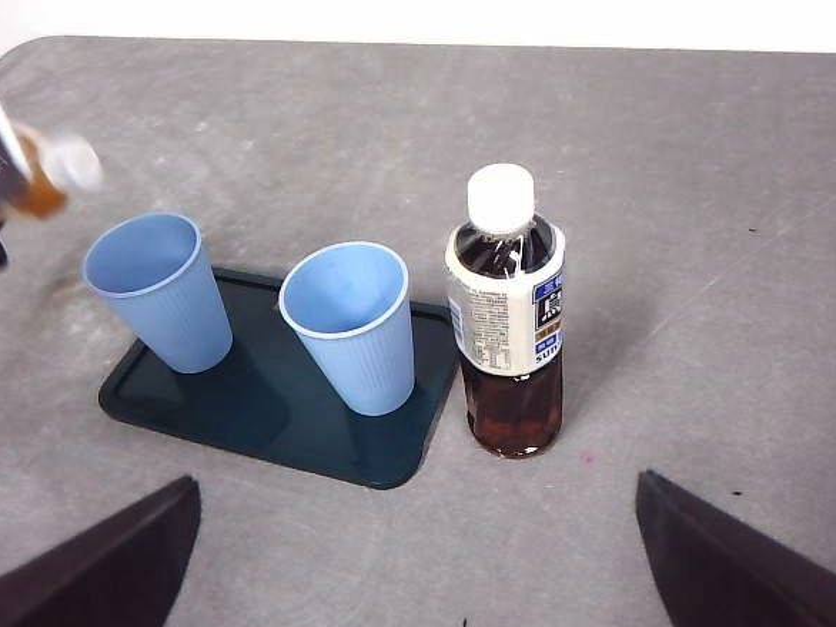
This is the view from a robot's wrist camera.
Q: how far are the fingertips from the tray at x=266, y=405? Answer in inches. 14.8 in
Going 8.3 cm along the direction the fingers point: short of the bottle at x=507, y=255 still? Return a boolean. true
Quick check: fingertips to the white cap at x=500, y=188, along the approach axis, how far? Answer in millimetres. 192 mm
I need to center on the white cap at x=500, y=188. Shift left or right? right
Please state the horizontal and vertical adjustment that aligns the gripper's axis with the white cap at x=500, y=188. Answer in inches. right by 1.4 in; up by 1.2 in
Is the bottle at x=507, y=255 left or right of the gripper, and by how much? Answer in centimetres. right by 4.2 cm
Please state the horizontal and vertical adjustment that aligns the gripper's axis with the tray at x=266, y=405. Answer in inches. left by 4.5 in; down by 5.8 in
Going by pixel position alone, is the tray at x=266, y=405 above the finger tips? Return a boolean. true
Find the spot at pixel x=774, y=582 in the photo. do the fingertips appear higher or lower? higher
